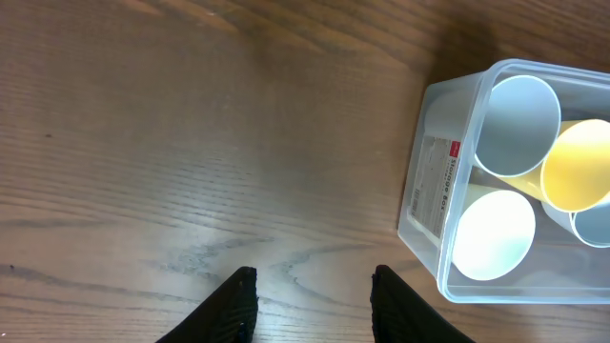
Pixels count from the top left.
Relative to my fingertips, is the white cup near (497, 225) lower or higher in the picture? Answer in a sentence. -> The white cup near (497, 225) is higher in the picture.
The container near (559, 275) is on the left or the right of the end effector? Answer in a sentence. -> Relative to my fingers, the container near (559, 275) is on my right.
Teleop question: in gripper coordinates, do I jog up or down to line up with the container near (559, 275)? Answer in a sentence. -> For pointing at the container near (559, 275), the required vertical shift in the tool frame is down.
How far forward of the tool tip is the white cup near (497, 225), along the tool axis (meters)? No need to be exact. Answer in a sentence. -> Along the gripper's pointing direction, the white cup near (497, 225) lies ahead of the fingertips by 0.13 m.
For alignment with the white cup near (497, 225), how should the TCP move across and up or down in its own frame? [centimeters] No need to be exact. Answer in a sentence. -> The alignment correction needed for the white cup near (497, 225) in the gripper's own frame is 15 cm to the right and 7 cm down.
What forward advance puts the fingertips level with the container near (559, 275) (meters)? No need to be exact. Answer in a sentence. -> Moving straight along its axis, the tool tip reaches the level of the container near (559, 275) after 0.22 m.
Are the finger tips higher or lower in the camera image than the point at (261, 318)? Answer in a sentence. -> The finger tips are higher in the camera image.
